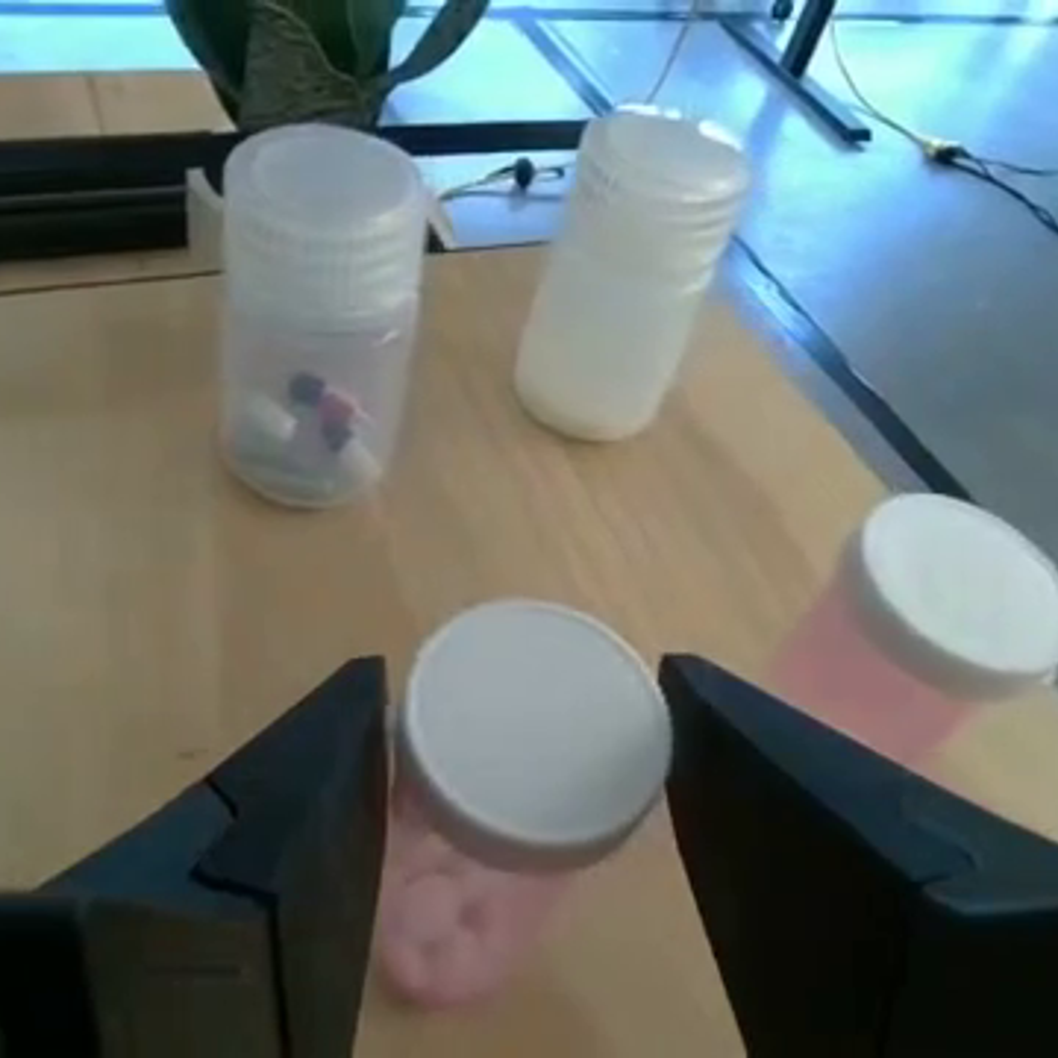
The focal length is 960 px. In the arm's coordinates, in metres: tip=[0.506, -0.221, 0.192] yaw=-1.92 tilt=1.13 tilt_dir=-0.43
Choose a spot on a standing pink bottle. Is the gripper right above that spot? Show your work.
Standing pink bottle: at (489, 883)
Spot straight below the gripper: (539, 693)
Offset right in the picture ≈ -0.007 m
Offset up in the picture ≈ -0.023 m
Picture right, in the arm's axes = (cos(yaw), sin(yaw)) = (cos(-1.92), sin(-1.92)) = (-0.342, -0.940)
Picture up, in the arm's axes = (-sin(yaw), cos(yaw)) = (0.940, -0.342)
Move = offset right × picture right + offset up × picture up = -0.007 × (-0.342, -0.940) + (-0.023) × (0.940, -0.342) = (-0.019, 0.014) m
Target = tip + move = (0.506, -0.221) + (-0.019, 0.014) = (0.487, -0.207) m
Length of the move = √((-0.019)² + 0.014²) = 0.024 m
Lined up (within 0.02 m)? 0.024 ≥ 0.02, so no
